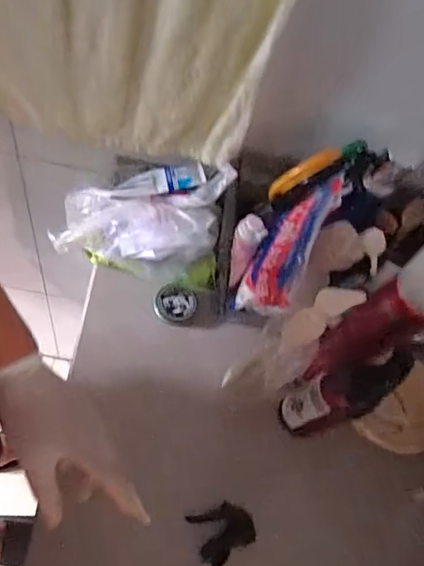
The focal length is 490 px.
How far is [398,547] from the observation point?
0.480m

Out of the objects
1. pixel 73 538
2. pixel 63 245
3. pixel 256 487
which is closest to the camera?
pixel 73 538

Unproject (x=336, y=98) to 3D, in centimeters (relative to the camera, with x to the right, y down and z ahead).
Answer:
(12.6, -19.1, 58.4)

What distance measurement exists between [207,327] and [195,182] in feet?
0.555

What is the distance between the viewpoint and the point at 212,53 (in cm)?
48.2

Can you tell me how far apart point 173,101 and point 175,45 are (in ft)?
0.194

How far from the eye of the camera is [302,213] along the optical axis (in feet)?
1.732

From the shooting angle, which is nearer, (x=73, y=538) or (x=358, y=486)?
(x=73, y=538)

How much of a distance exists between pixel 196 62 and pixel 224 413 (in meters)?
0.359

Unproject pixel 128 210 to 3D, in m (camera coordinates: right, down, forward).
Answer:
(-0.100, -0.079, 0.566)

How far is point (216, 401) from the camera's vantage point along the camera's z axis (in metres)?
0.554

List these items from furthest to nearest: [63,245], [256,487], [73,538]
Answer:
[63,245] → [256,487] → [73,538]

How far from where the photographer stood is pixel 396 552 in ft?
1.565

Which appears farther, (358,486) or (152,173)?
(152,173)

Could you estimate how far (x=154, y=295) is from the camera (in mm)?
595

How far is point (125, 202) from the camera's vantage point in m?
0.570

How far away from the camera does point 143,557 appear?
0.462 metres

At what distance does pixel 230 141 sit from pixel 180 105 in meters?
0.071

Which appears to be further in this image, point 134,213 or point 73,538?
point 134,213

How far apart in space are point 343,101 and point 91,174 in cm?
30.6

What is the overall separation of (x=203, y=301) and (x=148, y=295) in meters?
0.068

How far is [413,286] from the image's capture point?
16.38 inches

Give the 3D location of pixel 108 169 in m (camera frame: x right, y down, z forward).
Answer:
(-0.138, -0.139, 0.634)
